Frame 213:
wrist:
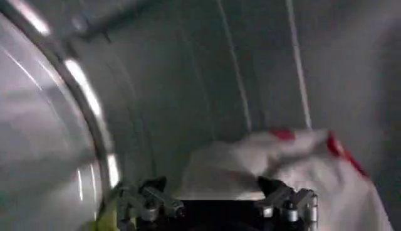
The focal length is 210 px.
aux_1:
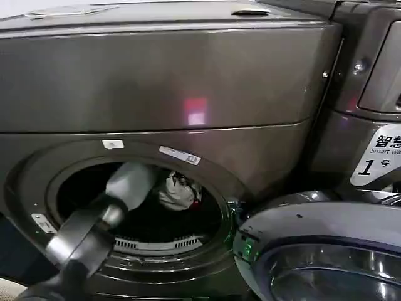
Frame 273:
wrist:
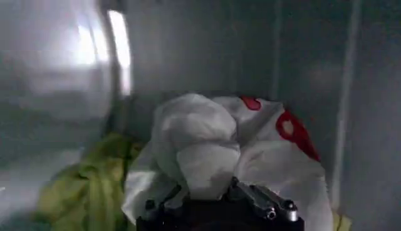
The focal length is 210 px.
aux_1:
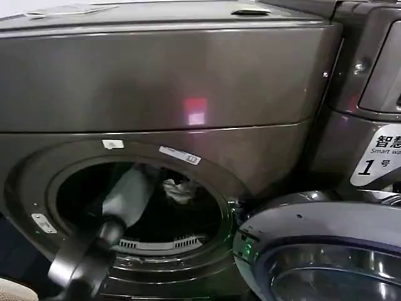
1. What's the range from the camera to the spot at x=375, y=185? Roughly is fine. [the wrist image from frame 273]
About 9 inches.
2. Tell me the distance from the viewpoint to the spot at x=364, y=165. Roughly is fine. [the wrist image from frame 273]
About 9 inches.
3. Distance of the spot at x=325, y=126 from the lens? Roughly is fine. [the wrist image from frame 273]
About 10 inches.
